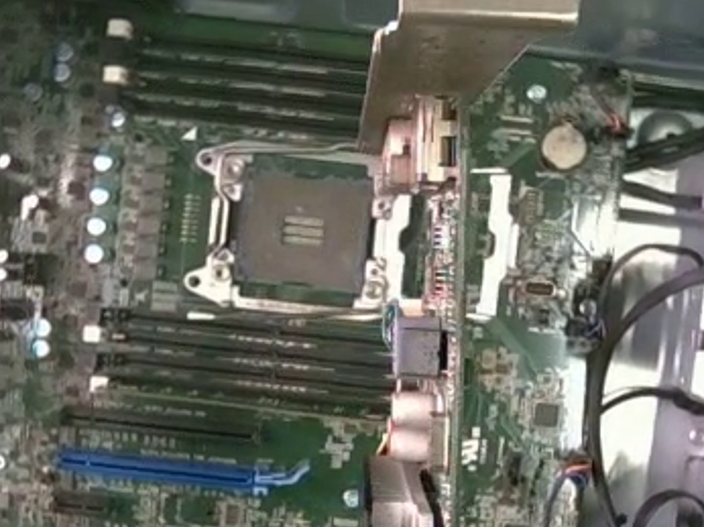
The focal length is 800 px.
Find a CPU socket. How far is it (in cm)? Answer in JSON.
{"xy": [306, 239], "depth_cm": 36.7}
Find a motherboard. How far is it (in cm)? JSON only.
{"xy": [196, 275], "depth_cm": 36.8}
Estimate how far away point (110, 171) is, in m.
0.364
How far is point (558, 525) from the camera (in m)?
0.377
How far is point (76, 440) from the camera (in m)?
0.372
